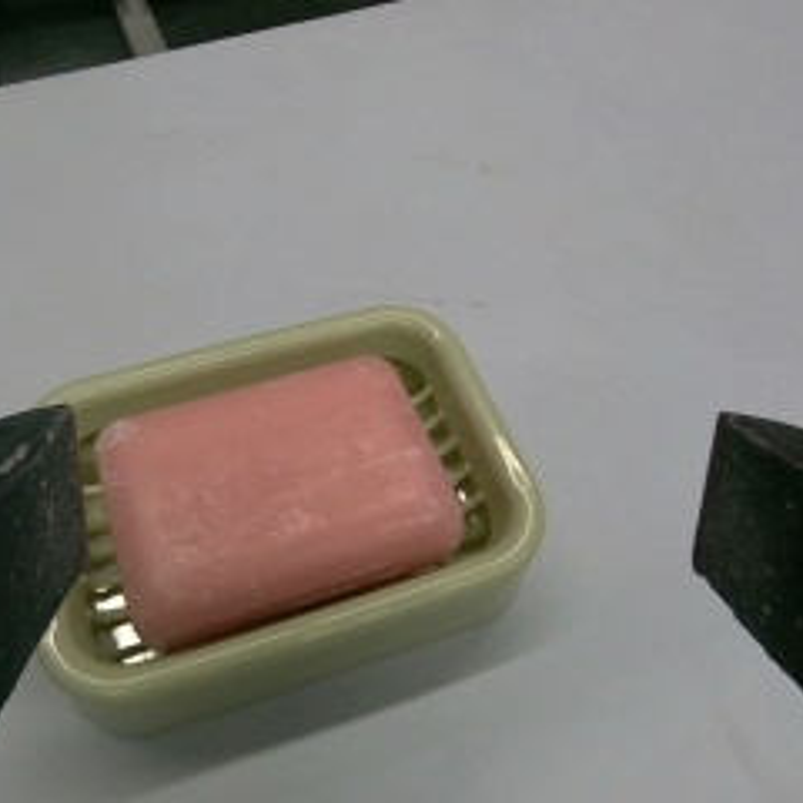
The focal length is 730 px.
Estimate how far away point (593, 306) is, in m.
0.249
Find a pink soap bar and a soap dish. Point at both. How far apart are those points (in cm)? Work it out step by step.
Pink soap bar: at (276, 486), depth ≈ 16.2 cm
Soap dish: at (142, 690), depth ≈ 15.2 cm
Offset across the image ≈ 5.0 cm
Depth offset = 16.2 - 15.2 = 1.0 cm
Straight-line distance = √(offset across the image² + depth offset²) = √(5.0² + 1.0²) = 5.1 cm
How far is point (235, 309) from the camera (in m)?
0.245
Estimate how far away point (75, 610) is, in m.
0.164
